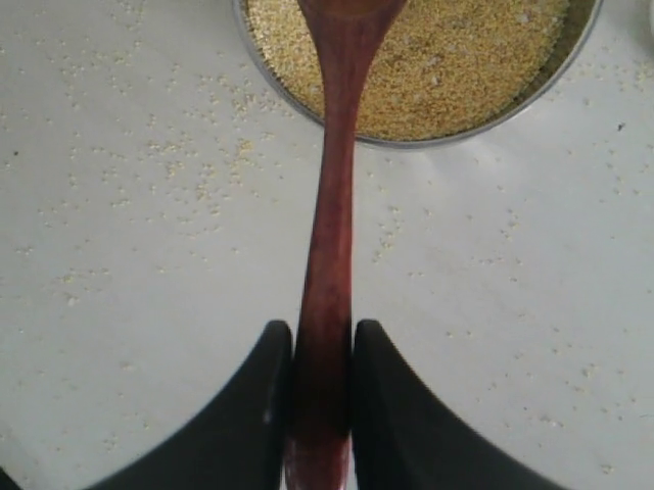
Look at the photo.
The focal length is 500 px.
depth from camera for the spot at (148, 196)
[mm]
269 mm
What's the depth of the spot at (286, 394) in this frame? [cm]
9.4 cm
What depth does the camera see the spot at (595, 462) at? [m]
0.241 m
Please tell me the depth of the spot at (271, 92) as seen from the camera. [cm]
26.1 cm
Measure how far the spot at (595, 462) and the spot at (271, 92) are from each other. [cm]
24.0 cm
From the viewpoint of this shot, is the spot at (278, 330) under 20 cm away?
yep
